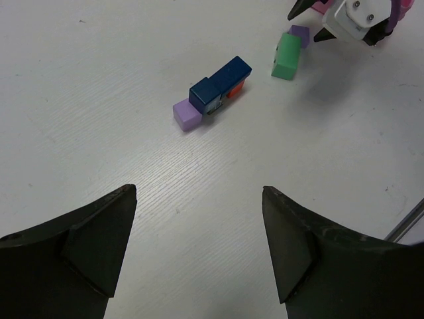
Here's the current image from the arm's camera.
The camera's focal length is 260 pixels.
What's the sideways correction so the jaws line up with the purple cube at pixel (187, 114)? A rough figure will do.
22mm left.
How far forward of the tool tip is the purple cube at pixel (187, 114), along the tool axis? A rough figure will do.
183mm.
